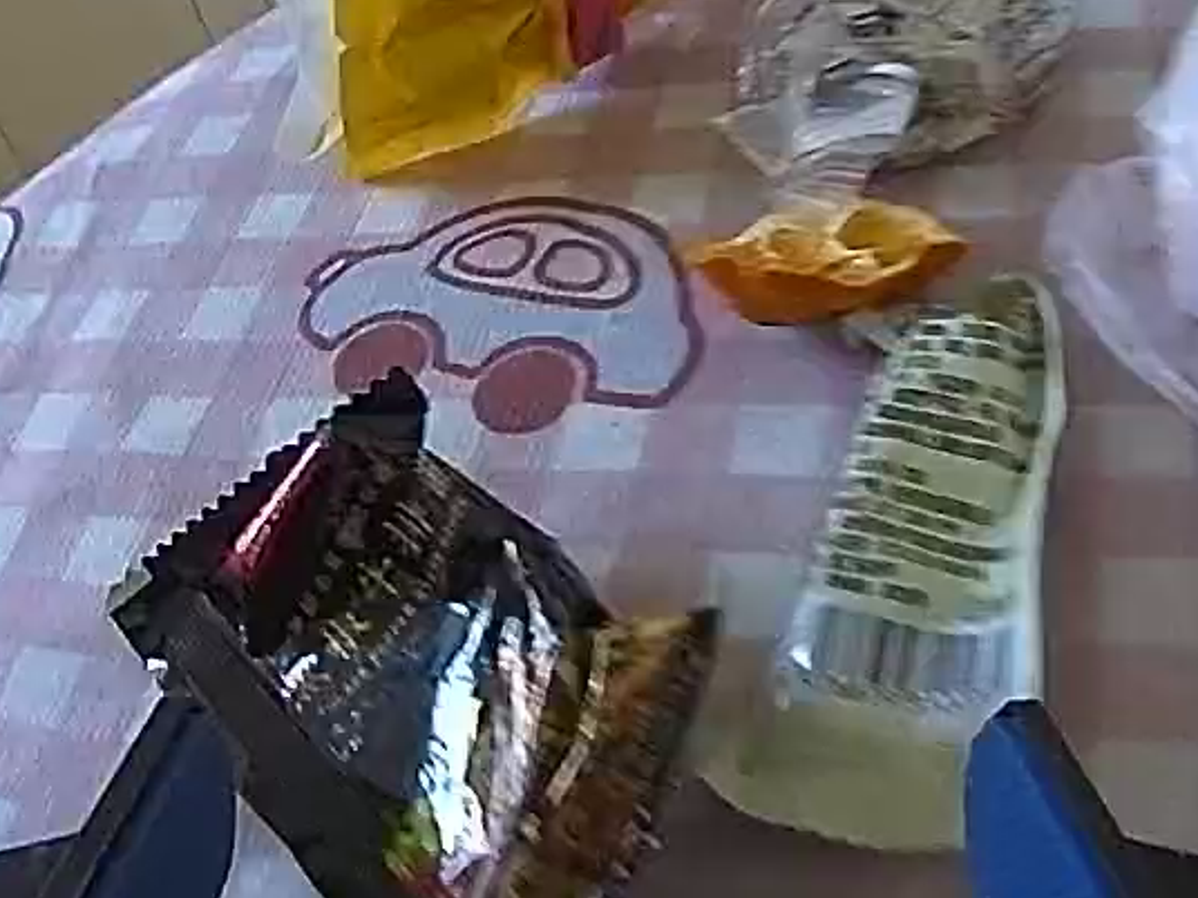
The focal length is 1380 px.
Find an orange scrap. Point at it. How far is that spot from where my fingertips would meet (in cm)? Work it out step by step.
Where the fingertips would meet: at (601, 755), depth ≈ 12.9 cm
Orange scrap: at (823, 262), depth ≈ 18.6 cm
Ahead = object depth - fingertip depth = 18.6 - 12.9 = 5.7 cm
Right of the fingertips ≈ 3.1 cm
Down from the fingertips ≈ -5.2 cm
Straight-line distance = √(ahead² + right² + down²) = √(5.7² + 3.1² + (-5.2)²) = 8.3 cm
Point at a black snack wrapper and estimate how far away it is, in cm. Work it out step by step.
Position in the image: (443, 686)
Edges: (283, 841), (594, 587)
Size in pixels = √((594 - 283)² + (841 - 587)²) = 402 px
True size ≈ 4.3 cm
Depth = focal length × true size / size in pixels = 1380 × 4.3 / 402 = 14.8 cm
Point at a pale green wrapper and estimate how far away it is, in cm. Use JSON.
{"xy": [924, 519], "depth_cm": 15.4}
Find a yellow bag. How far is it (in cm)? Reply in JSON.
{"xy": [510, 5], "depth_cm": 22.3}
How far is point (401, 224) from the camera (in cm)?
22.9
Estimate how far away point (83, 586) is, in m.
0.190
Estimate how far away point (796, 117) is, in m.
0.192
